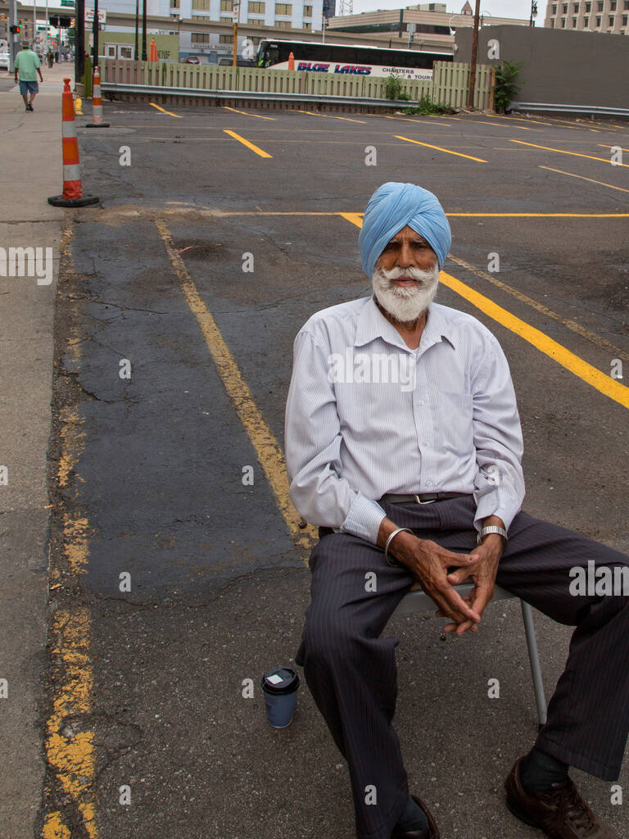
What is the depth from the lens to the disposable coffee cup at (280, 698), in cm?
270.1
